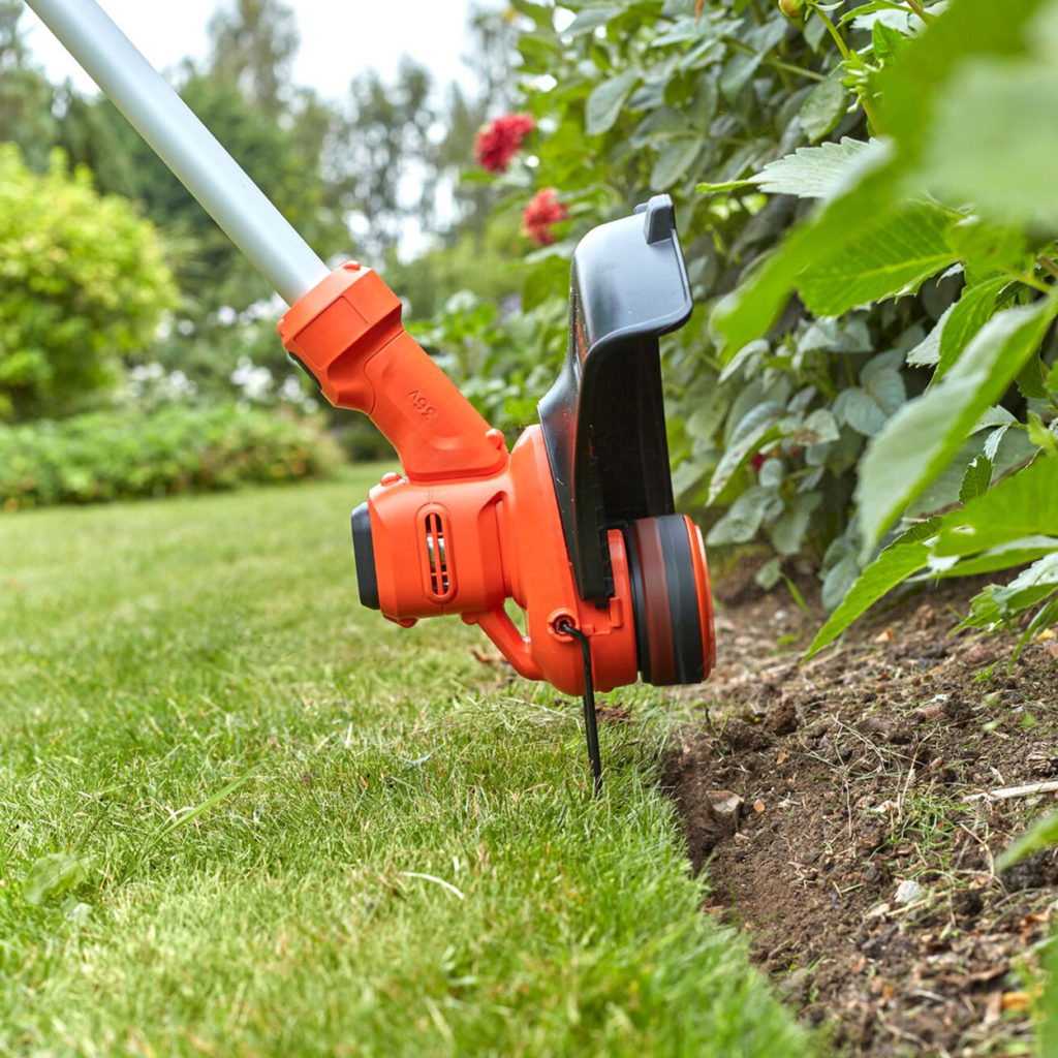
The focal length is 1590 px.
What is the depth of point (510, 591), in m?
0.870
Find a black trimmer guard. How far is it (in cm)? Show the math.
Pixel: (616, 385)
Edge pixels: (587, 598), (638, 208)
Apparent size = √((638 − 587)² + (598 − 208)²) = 393 px
True size ≈ 20.1 cm
Depth = focal length × true size / apparent size = 1590 × 20.1 / 393 = 81.3 cm
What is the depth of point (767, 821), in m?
0.856
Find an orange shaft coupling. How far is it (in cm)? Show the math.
Pixel: (387, 376)
Edge pixels: (309, 291), (480, 475)
Apparent size = √((480 − 309)² + (475 − 291)²) = 251 px
True size ≈ 14.0 cm
Depth = focal length × true size / apparent size = 1590 × 14.0 / 251 = 88.7 cm
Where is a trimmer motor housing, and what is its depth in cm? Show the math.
Pixel: (541, 488)
Edge pixels: (355, 263), (652, 682)
Apparent size = √((652 − 355)² + (682 − 263)²) = 514 px
True size ≈ 27.4 cm
Depth = focal length × true size / apparent size = 1590 × 27.4 / 514 = 84.8 cm
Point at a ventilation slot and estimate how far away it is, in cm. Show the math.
Pixel: (437, 558)
Edge pixels: (433, 512), (441, 601)
Apparent size = √((441 − 433)² + (601 − 512)²) = 89 px
True size ≈ 4.8 cm
Depth = focal length × true size / apparent size = 1590 × 4.8 / 89 = 85.8 cm
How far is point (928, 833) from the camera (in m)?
0.786
